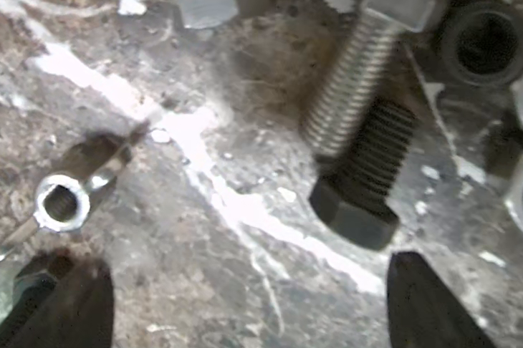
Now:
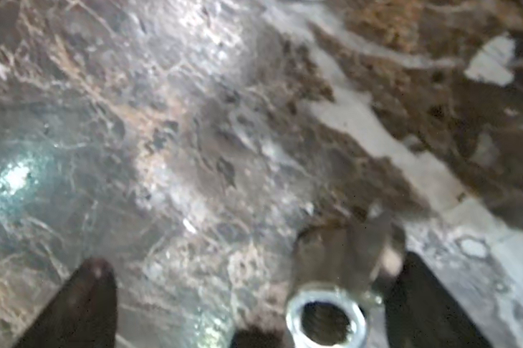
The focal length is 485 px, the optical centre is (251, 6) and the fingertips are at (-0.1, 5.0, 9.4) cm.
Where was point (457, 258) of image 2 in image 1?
[153, 147]
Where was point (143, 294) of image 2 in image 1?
out of view
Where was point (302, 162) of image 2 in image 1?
[40, 105]
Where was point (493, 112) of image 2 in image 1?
[142, 34]
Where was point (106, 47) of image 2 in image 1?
out of view
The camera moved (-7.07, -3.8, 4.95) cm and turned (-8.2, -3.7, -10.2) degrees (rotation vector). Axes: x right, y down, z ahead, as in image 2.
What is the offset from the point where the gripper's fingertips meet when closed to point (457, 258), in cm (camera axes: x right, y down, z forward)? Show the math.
In image 1: (153, 147)
Lens distortion: small
Corrected for the turn = (153, 147) rotated by (8.2, 3.7, 10.2) degrees = (171, 58)
Shift in x = 171 - 457 = -286 px
Pixels from centre = 171 - 251 = -80 px
Depth = (focal length · move right - pixels from centre · move ahead) / shift = (485 · (-7.07) - (-80) · 4.95) / (-286) = (-3428.95 - (-396)) / (-286) = -3032.95 / (-286) = 10.6 cm
Right of the camera ≈ 4.5 cm
Down from the camera ≈ 5.2 cm
From the fingertips = (right, down, depth) - fingertips = (4.5, 5.2, 10.6) - (-0.1, 5.0, 9.4) = (4.6, 0.2, 1.2) cm
Is that point where the fingertips would close? maybe
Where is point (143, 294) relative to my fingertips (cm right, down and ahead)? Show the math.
In image 1: out of view, so can't triangulate
Estimated depth ≈ 13.2 cm
Right of the camera ≈ -3.0 cm
Down from the camera ≈ 7.4 cm
From the fingertips = (right, down, depth) - fingertips = (-3.0, 7.4, 13.2) - (-0.1, 5.0, 9.4) = (-2.9, 2.4, 3.8) cm
Is that point where the fingertips would close? no
